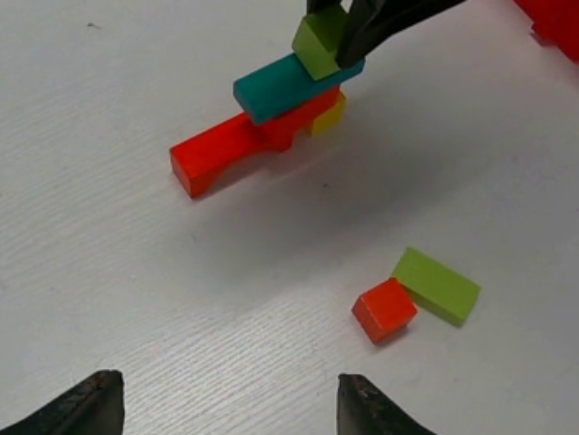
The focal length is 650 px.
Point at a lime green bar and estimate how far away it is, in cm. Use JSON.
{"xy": [446, 293], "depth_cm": 37.9}
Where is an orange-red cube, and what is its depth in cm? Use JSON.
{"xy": [384, 309], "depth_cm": 36.2}
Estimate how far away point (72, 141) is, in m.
0.415
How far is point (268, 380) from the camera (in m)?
0.370
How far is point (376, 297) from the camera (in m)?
0.364
